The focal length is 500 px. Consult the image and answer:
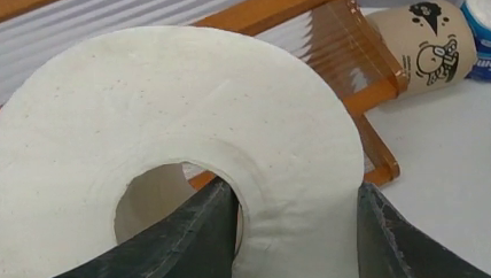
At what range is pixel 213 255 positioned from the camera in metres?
0.109

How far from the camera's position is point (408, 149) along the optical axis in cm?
59.6

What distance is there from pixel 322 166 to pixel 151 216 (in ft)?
0.174

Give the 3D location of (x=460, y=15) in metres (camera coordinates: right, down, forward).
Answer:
(0.257, -0.148, 0.563)

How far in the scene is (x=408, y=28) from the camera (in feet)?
1.822

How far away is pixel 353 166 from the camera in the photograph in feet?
0.455

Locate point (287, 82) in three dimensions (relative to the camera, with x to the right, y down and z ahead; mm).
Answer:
(12, -16, 137)

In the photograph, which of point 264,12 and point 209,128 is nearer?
point 209,128

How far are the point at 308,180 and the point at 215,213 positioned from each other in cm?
3.3

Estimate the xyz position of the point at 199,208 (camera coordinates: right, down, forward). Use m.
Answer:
(-0.010, 0.016, 0.116)

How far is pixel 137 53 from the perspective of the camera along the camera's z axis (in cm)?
14.0

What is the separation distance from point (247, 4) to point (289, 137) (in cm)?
21.5

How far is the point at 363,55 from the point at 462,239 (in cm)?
24.9

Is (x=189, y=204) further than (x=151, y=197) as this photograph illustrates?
No

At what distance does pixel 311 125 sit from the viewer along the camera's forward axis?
0.137 meters

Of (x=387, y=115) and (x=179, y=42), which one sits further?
(x=387, y=115)

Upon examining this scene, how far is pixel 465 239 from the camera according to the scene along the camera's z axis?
1.791 ft

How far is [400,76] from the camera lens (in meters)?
0.445

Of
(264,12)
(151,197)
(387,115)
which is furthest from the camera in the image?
(387,115)

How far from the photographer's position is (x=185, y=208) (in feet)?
0.386

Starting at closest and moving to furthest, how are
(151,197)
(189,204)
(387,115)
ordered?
(189,204) → (151,197) → (387,115)

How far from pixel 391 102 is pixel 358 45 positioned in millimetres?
168
